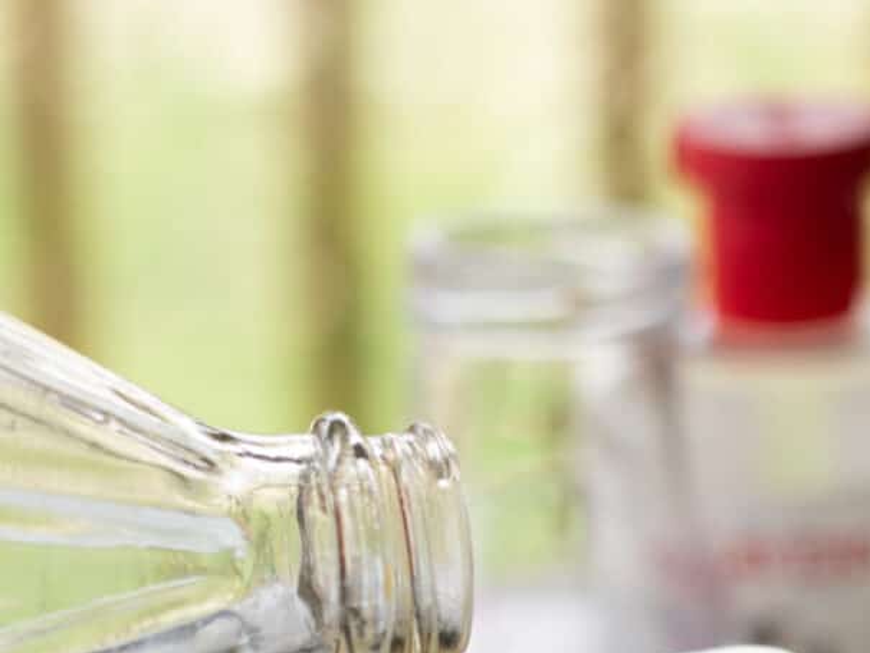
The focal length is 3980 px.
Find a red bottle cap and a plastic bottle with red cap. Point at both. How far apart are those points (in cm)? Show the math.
Red bottle cap: at (785, 202), depth ≈ 72.3 cm
Plastic bottle with red cap: at (831, 573), depth ≈ 73.4 cm
Gap across the image ≈ 6.7 cm
Depth gap = 73.4 − 72.3 = 1.1 cm
Distance = √(gap across the image² + depth gap²) = √(6.7² + 1.1²) = 6.8 cm
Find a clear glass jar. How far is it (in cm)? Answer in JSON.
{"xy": [538, 561], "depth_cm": 72.4}
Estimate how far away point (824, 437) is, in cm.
73.4
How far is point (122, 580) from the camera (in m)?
0.541
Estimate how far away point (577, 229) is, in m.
0.750
